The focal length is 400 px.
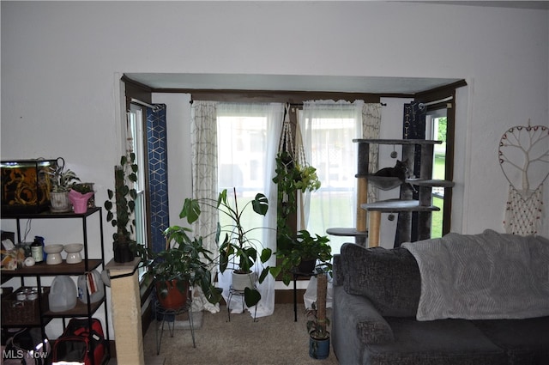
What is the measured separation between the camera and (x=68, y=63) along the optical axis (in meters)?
2.79

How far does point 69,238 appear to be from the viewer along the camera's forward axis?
2914 mm

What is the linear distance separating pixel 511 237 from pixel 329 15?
2092 mm

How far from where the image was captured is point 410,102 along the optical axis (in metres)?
4.04

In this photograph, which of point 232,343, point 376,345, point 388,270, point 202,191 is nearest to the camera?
point 376,345

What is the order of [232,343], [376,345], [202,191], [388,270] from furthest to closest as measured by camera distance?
1. [202,191]
2. [232,343]
3. [388,270]
4. [376,345]

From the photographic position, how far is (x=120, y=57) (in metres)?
2.81

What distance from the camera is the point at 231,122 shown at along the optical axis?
388 cm

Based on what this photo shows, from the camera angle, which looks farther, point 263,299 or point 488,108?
point 263,299

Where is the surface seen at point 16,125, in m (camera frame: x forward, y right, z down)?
(2.79, -1.79, -0.39)

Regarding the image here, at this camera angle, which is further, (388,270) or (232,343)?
(232,343)

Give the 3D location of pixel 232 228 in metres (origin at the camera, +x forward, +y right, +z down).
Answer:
(3.95, -0.42, 0.46)

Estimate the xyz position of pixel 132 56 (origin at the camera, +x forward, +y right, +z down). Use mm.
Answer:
(2820, -995, -884)

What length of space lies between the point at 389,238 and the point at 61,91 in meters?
3.26

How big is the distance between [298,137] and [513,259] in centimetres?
205

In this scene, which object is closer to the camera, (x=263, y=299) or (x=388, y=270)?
(x=388, y=270)

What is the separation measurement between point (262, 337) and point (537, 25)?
10.6ft

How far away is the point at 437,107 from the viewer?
366 cm

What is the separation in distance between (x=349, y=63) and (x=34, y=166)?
221 centimetres

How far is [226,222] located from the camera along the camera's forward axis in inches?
155

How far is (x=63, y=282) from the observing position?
263 centimetres

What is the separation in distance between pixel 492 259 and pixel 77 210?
282 cm

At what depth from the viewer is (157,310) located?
3330 millimetres
